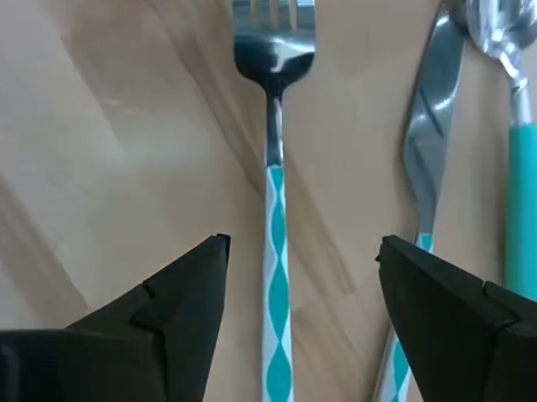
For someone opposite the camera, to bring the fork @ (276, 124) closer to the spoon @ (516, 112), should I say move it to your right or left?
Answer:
left
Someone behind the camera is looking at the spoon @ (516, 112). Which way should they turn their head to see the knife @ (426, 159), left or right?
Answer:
left
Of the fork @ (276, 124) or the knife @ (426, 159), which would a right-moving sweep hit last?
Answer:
the knife
